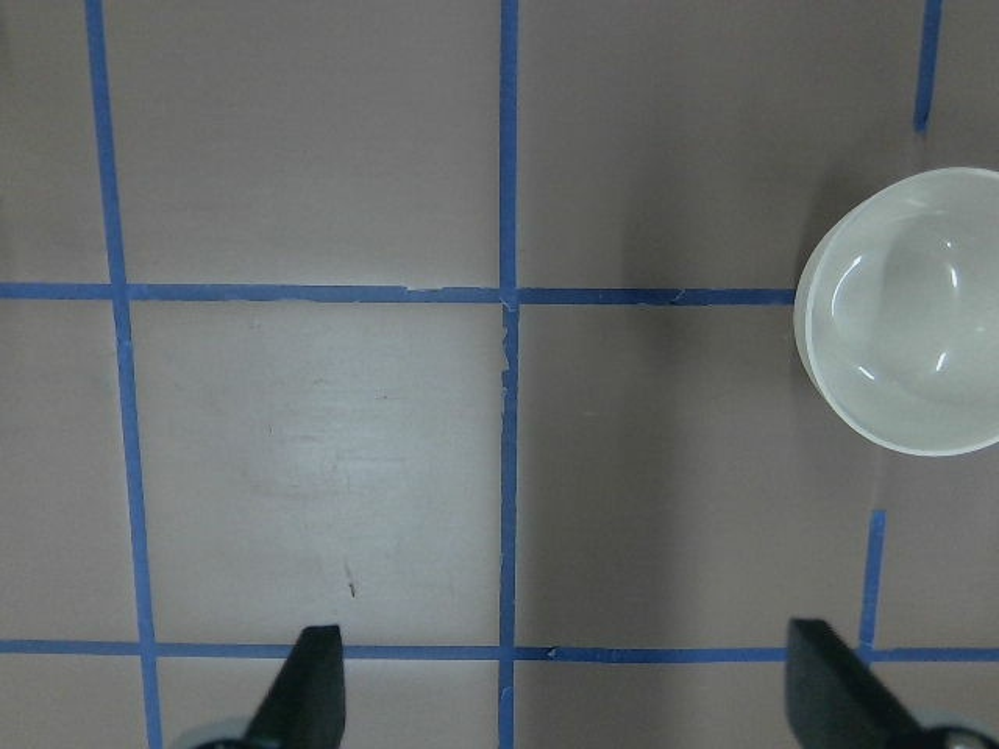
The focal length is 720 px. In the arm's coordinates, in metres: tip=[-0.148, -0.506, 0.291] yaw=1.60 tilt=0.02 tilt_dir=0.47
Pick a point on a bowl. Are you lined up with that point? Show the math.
Bowl: at (896, 303)
Spot straight below the gripper: (523, 408)
Gap right in the image ≈ 0.231 m
Gap up in the image ≈ 0.061 m
Image right, in the arm's axes = (cos(yaw), sin(yaw)) = (cos(1.60), sin(1.60)) = (-0.029, 1.000)
Image up, in the arm's axes = (-sin(yaw), cos(yaw)) = (-1.000, -0.029)
Move = gap right × image right + gap up × image up = 0.231 × (-0.029, 1.000) + 0.061 × (-1.000, -0.029) = (-0.068, 0.229) m
Goal = tip + move = (-0.148, -0.506) + (-0.068, 0.229) = (-0.216, -0.277) m
Distance to move = √((-0.068)² + 0.229²) = 0.239 m
Lined up (within 0.02 m)? 0.239 ≥ 0.02, so no
